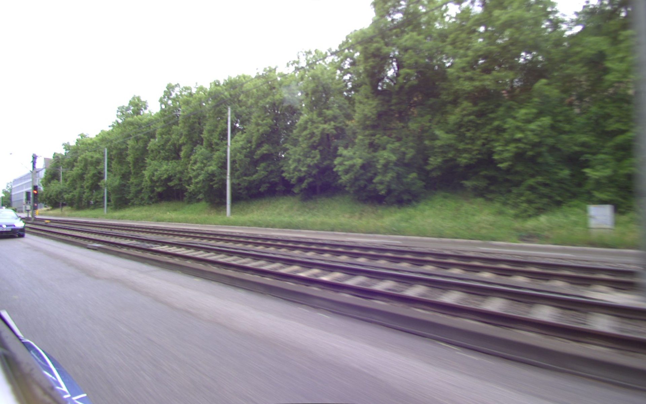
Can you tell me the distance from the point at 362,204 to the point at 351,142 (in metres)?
5.65

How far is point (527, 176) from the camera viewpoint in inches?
700

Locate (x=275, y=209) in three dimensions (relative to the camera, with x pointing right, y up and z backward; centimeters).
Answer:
(-394, -77, -3087)

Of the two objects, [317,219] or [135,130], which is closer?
[317,219]

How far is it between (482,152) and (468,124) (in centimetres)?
187

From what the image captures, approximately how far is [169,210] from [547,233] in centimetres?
4130

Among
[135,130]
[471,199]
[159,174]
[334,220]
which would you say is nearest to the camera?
[471,199]

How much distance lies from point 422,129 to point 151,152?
3859cm

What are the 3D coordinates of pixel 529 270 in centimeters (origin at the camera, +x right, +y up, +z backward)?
(512, -164, -811)

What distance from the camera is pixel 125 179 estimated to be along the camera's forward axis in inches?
2212

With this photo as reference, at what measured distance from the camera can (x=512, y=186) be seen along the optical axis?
19.0 meters

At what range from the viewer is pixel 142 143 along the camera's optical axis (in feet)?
166

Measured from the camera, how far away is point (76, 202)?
68575 millimetres

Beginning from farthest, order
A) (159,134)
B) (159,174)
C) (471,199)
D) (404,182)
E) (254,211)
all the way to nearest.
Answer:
(159,134) → (159,174) → (254,211) → (404,182) → (471,199)

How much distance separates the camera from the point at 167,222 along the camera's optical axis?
125ft

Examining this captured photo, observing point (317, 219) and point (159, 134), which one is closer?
point (317, 219)

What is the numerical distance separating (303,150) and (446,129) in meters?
12.0

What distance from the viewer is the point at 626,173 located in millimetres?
15119

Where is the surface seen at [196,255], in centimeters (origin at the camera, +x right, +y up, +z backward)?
(-404, -175, -1117)

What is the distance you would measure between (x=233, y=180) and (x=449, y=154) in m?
21.1

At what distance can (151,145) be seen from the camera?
1841 inches

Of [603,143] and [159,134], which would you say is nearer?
[603,143]

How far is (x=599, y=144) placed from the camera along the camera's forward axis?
1669 cm
